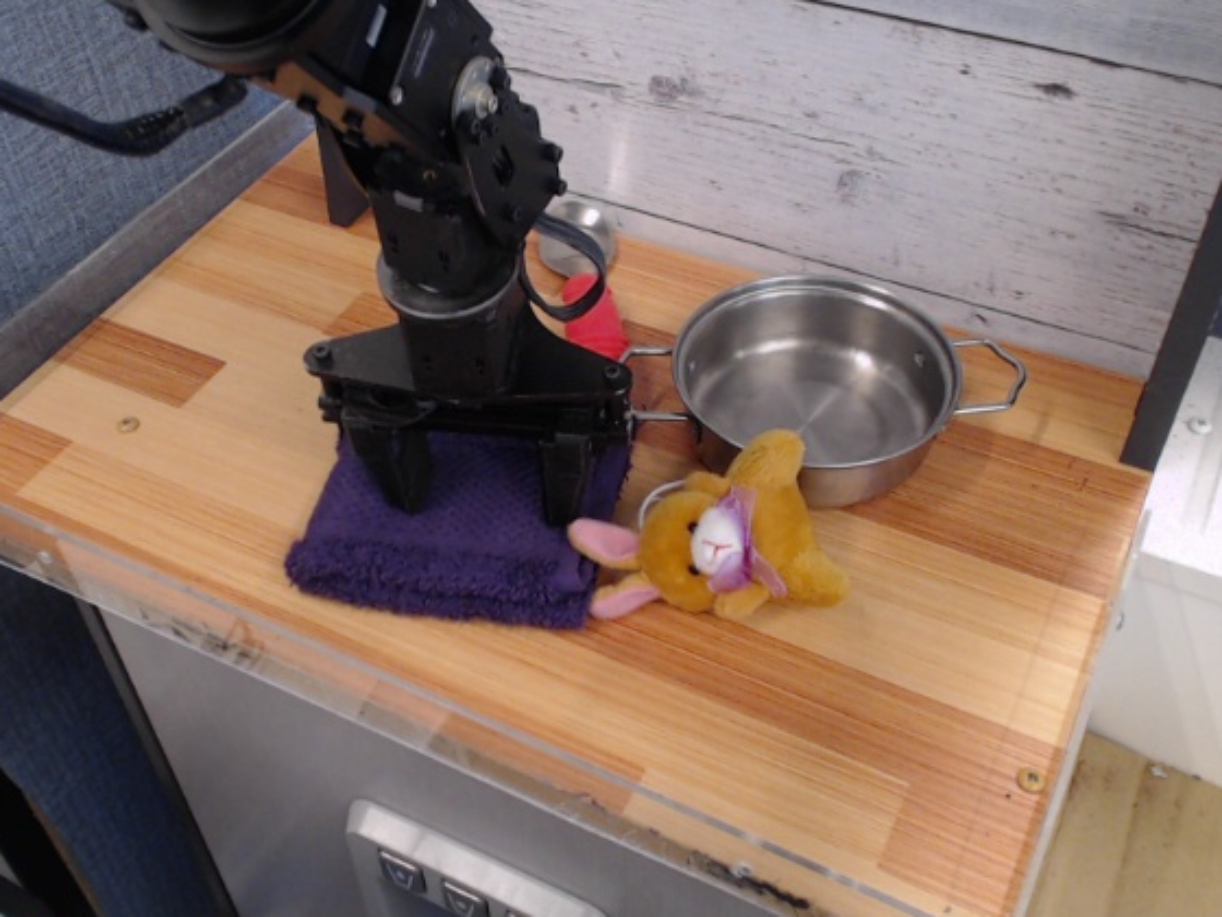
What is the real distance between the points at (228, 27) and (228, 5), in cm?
0.5
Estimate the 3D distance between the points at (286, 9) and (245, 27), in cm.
0.8
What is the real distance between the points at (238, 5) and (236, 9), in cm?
0.1
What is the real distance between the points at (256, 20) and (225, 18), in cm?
0.5
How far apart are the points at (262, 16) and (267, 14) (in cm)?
0.1
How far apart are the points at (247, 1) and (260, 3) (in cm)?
0.2
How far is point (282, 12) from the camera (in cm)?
23.8
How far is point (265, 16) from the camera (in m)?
0.237
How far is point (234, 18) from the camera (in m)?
0.236
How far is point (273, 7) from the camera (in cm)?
23.6
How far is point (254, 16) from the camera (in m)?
0.236
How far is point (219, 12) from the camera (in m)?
0.234
